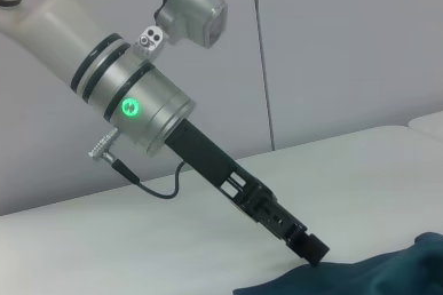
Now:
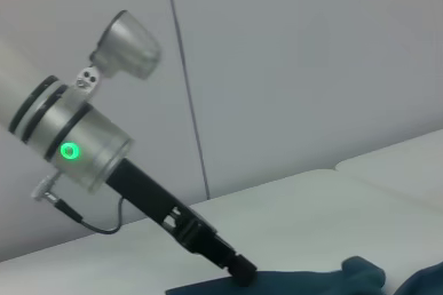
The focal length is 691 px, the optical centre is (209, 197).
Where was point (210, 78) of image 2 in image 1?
[283, 25]
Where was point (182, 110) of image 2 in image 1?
[252, 57]
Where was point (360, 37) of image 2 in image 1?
out of view
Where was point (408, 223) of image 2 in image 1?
out of view
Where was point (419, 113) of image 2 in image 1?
out of view
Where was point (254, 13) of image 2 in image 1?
out of view
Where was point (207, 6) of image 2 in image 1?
out of view
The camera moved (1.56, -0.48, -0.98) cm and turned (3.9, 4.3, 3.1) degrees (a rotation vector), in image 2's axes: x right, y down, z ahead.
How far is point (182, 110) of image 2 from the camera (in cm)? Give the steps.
Match in image 1: (252, 57)
Lens distortion: small
With the camera's turn undone = (252, 57) rotated by (-3.9, -4.3, -3.1) degrees = (194, 105)
Disparity in x = 194 - 182 = 12 px
Pixels from centre = 194 - 209 = -15 px
Depth = (focal length · move right - pixels from centre · move ahead) / disparity = (691 · 1.56 - (-15) · (-0.98)) / 12 = (1077.96 - 14.7) / 12 = 1063.26 / 12 = 88.6 cm
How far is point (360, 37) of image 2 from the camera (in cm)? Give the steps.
Match in image 1: out of view, so can't triangulate
Depth ≈ 94.7 cm
